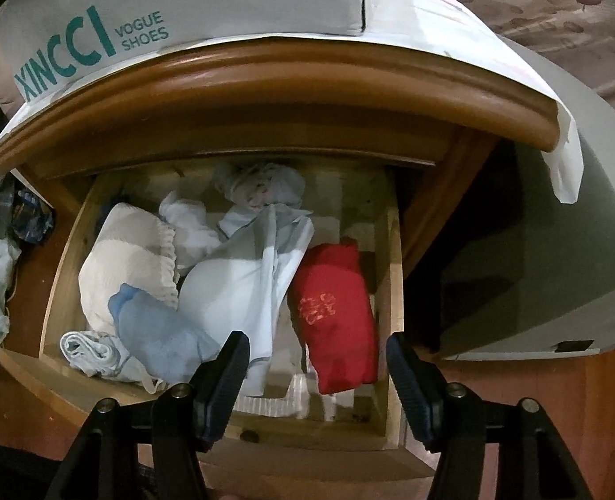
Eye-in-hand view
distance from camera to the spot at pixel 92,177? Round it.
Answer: 27 centimetres
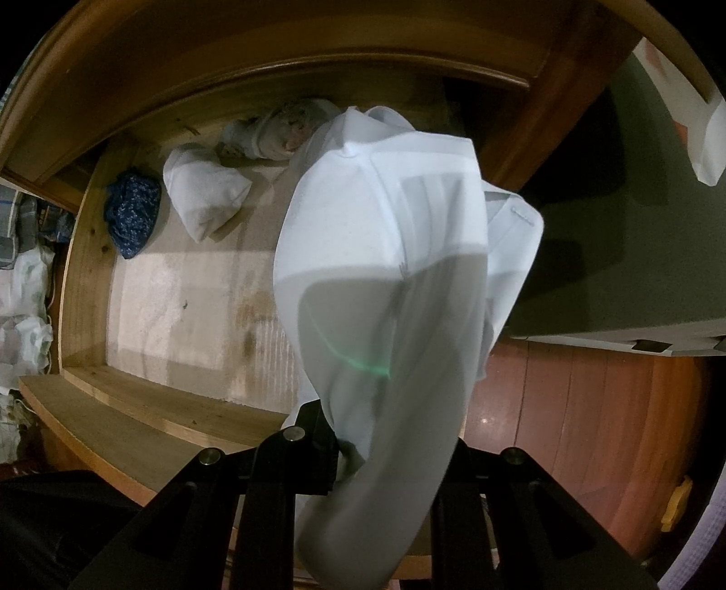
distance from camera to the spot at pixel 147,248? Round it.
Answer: 22 centimetres
